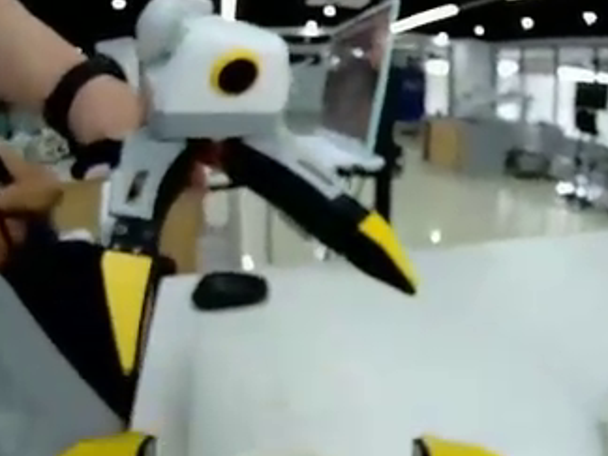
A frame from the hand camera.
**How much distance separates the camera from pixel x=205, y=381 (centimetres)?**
It's roughly 34.7 centimetres from the lens.

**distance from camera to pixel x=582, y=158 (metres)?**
I'd say 3.902 metres.

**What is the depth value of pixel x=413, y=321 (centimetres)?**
The camera is 44.3 centimetres from pixel x=413, y=321.

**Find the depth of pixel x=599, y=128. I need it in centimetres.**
I'd estimate 370.7 centimetres.

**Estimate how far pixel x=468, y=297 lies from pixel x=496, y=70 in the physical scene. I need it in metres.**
My estimate is 5.473 metres.

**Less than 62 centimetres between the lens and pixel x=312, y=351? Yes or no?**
yes

